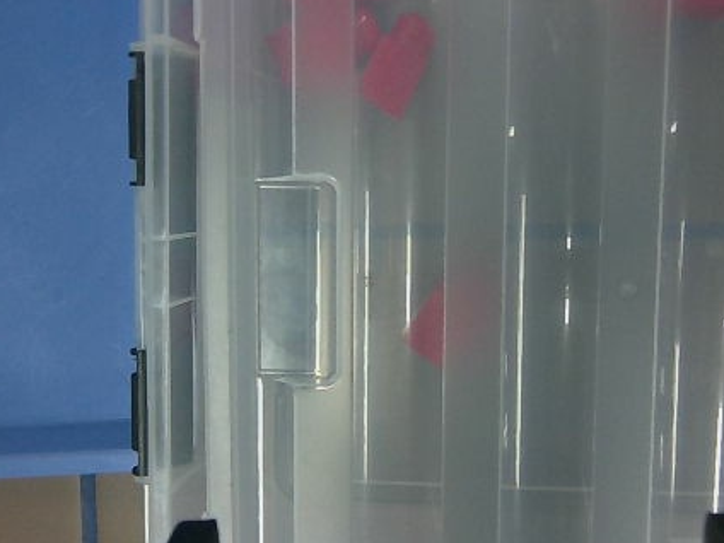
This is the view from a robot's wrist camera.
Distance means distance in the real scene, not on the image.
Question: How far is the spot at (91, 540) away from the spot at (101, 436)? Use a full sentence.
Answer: The estimated distance from the spot at (101, 436) to the spot at (91, 540) is 7.7 centimeters.

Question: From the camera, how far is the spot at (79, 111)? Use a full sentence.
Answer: The distance between the lens and the spot at (79, 111) is 49.7 centimeters.

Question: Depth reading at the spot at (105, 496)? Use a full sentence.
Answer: Measured from the camera, the spot at (105, 496) is 52.8 centimeters away.

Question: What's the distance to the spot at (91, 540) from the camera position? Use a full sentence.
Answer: The camera sees the spot at (91, 540) at a depth of 53.3 centimeters.

